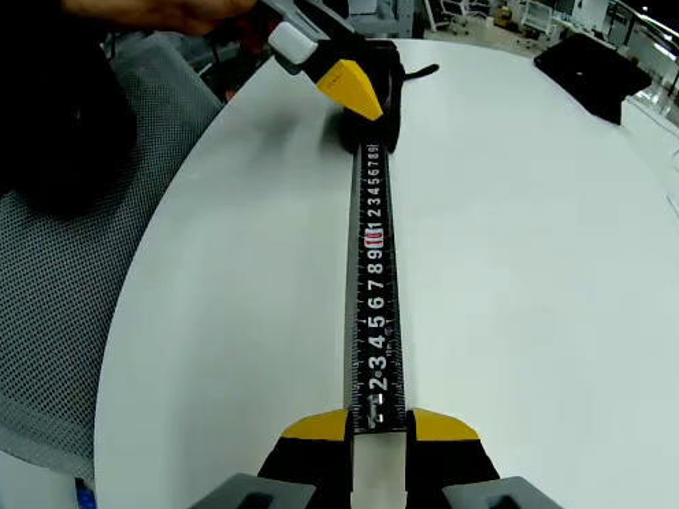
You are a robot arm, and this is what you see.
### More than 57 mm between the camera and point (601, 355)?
yes

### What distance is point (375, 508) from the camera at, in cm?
It's about 10 cm away.

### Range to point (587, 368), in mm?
I'd say 114 mm.

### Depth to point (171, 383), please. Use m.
Depth: 0.14 m.

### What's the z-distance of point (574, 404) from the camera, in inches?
I'd estimate 4 in.

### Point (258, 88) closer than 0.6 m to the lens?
yes

